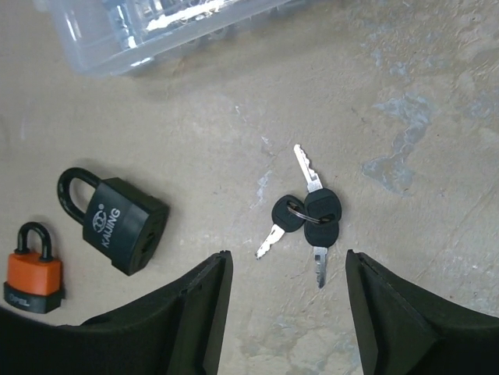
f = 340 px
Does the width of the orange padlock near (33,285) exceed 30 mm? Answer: Yes
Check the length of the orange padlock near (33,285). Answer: 73 mm
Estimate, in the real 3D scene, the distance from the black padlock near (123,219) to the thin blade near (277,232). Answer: 104 mm
